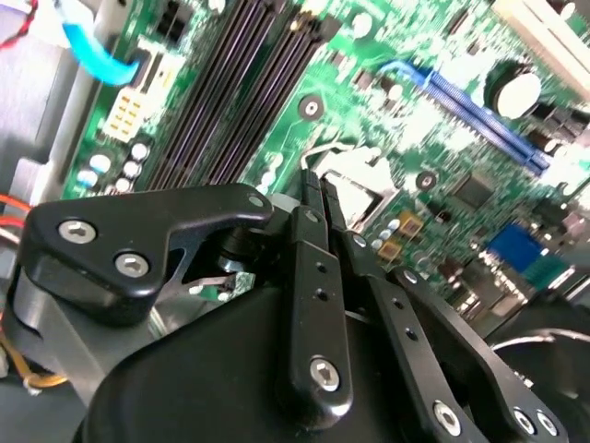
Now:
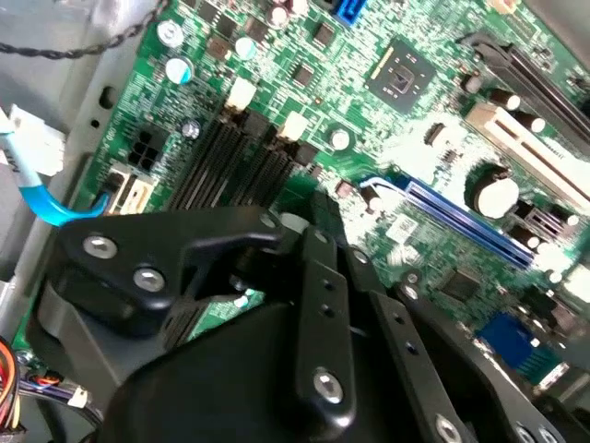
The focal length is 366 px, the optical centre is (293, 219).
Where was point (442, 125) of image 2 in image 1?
[467, 13]
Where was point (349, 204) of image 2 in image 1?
[369, 97]
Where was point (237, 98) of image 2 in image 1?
out of view
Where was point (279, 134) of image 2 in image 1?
[303, 9]
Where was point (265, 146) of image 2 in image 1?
[288, 25]
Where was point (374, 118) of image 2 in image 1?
[398, 3]
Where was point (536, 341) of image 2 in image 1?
[544, 250]
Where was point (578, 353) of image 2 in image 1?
[584, 256]
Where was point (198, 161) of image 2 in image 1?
[222, 41]
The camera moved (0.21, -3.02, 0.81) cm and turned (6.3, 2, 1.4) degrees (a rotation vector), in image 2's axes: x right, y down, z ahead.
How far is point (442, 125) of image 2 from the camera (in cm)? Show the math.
In image 1: (467, 13)
Lens distortion: small
With the camera's turn undone = (467, 13) rotated by (-6.3, -2, -1.4) degrees = (439, 62)
Shift in y = 62 − 125 = -63 px
Pixels from centre = 62 − 219 = -157 px
Depth = (focal length × move down − pixels from centre × move ahead) ÷ shift = (366 × (-3.02) − (-157) × 0.81) ÷ (-63) = (-1105.32 − (-127.17)) ÷ (-63) = -978.15 ÷ (-63) = 15.5 cm
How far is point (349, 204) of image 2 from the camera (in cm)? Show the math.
In image 1: (369, 97)
Lens distortion: small
With the camera's turn undone = (369, 97) rotated by (-6.3, -2, -1.4) degrees = (351, 139)
Shift in y = 139 − 204 = -65 px
Pixels from centre = 139 − 219 = -80 px
Depth = (focal length × move down − pixels from centre × move ahead) ÷ shift = (366 × (-3.02) − (-80) × 0.81) ÷ (-65) = (-1105.32 − (-64.8)) ÷ (-65) = -1040.52 ÷ (-65) = 16.0 cm
